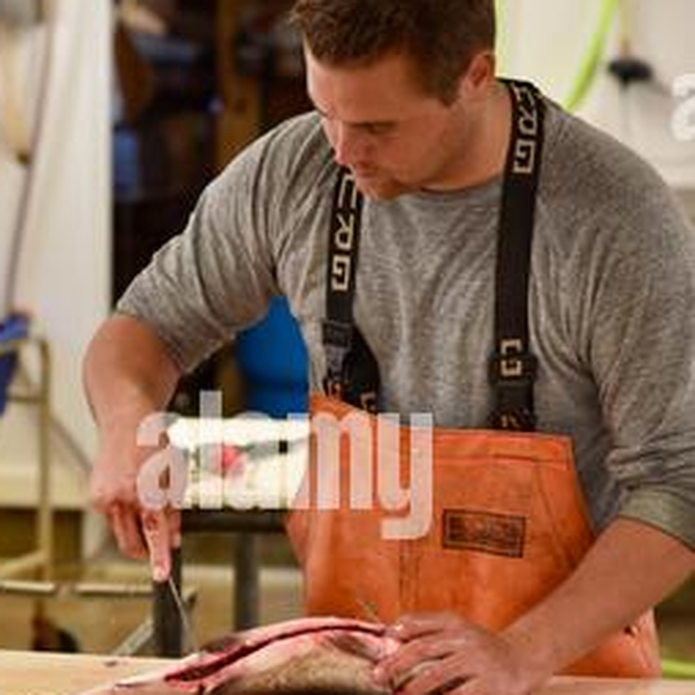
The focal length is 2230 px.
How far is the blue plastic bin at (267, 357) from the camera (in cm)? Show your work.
Edges: (276, 297), (296, 415)
Physical size: about 38.8 cm
Size in pixels = sqrt((296 - 276)^2 + (415 - 297)^2) = 120 px
Distance = focal length * physical size / size in pixels = 2230 * 38.8 / 120 = 721.0 cm
